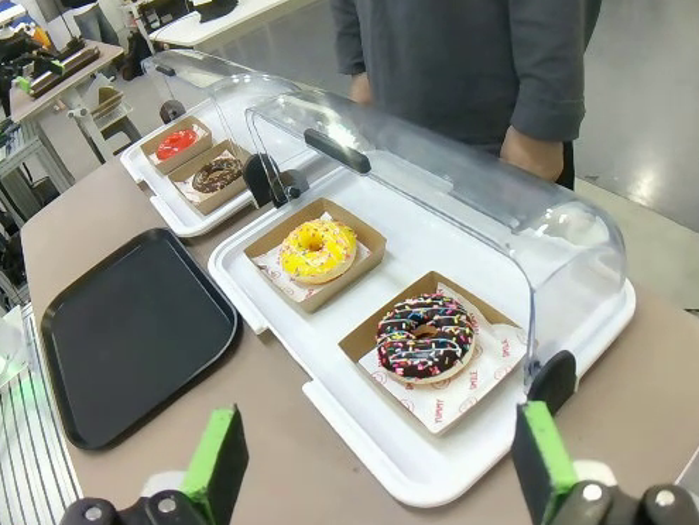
measured depth of the spot at (143, 356) (centimetres): 60.0
measured depth of the spot at (486, 333) (centimetres): 45.4
measured depth of the spot at (264, 171) (centimetres): 68.2
measured depth of the spot at (695, 130) (centimetres): 178.6
